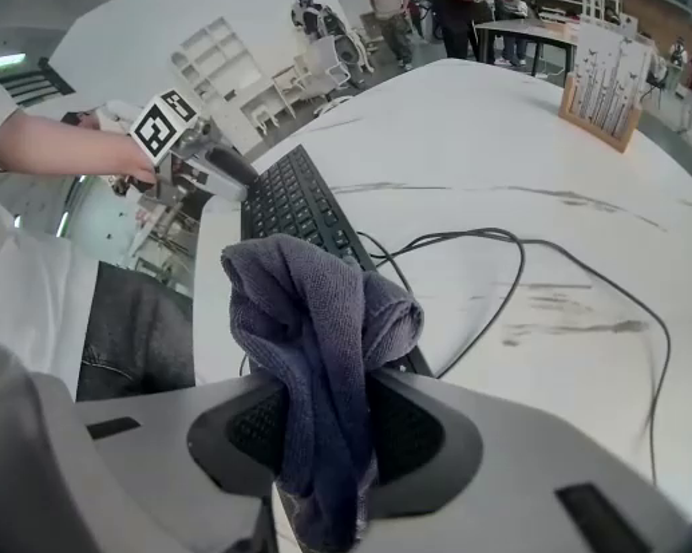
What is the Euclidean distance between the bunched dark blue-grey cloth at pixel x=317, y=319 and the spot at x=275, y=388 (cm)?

3.7 cm

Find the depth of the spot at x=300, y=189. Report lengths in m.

0.215 m

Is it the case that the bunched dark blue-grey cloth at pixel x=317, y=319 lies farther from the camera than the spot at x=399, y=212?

No

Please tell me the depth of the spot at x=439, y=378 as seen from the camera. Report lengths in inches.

4.5 in

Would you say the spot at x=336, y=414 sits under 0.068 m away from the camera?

No

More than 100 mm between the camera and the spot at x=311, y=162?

Yes

